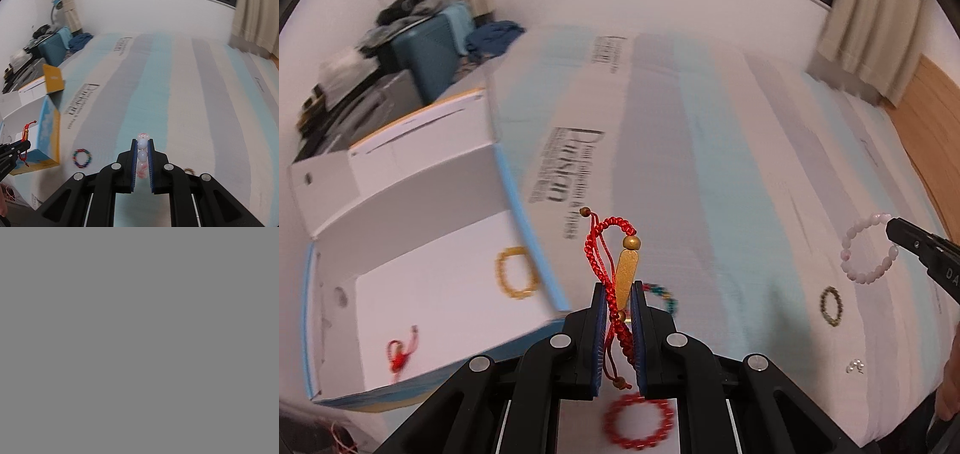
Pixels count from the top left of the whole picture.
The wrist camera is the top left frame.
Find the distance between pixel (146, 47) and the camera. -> Estimated at 76.5 centimetres.
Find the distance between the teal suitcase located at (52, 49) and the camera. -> Estimated at 72.9 centimetres.
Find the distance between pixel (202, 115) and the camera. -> Estimated at 40.0 centimetres.
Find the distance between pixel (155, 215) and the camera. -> Estimated at 21.9 centimetres.
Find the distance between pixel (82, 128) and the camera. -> Estimated at 39.6 centimetres.
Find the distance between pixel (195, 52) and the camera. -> Estimated at 69.3 centimetres.
